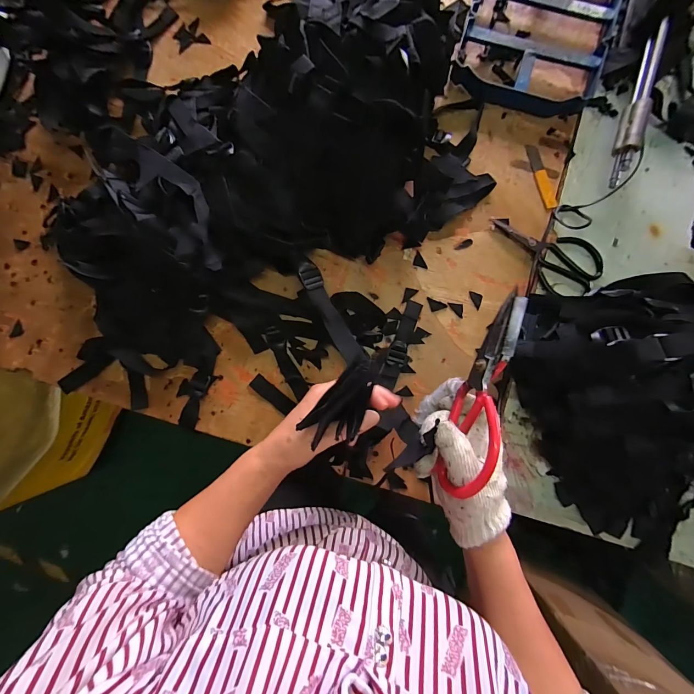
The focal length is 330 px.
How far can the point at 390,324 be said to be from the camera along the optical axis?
51.6cm

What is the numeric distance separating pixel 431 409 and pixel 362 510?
1.409 ft

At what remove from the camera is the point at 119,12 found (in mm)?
556

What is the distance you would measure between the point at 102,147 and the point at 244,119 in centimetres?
28.6

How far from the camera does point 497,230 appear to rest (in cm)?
52.4

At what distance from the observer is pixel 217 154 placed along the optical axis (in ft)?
1.470

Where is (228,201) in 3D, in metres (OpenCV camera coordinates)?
(-0.166, -0.204, 0.459)

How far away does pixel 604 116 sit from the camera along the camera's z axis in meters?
0.516

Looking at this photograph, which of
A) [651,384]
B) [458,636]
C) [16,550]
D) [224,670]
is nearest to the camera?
[224,670]

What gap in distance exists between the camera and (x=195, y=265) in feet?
1.494

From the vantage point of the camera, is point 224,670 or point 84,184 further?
point 84,184

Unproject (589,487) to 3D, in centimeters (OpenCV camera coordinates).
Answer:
(33.5, 19.4, 45.3)

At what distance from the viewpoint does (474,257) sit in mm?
527

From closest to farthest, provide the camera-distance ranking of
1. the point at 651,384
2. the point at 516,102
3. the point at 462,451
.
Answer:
the point at 462,451 → the point at 651,384 → the point at 516,102

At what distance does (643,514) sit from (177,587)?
0.612m

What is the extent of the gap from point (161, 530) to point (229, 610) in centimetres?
13.6

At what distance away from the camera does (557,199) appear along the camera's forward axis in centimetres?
51.9

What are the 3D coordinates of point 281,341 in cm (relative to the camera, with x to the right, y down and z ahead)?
(-10.5, -0.8, 52.6)

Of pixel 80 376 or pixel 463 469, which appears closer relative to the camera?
pixel 463 469

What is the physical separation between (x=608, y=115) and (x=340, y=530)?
2.367 feet

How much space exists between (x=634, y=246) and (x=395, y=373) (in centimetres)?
41.9

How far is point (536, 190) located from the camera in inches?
20.49
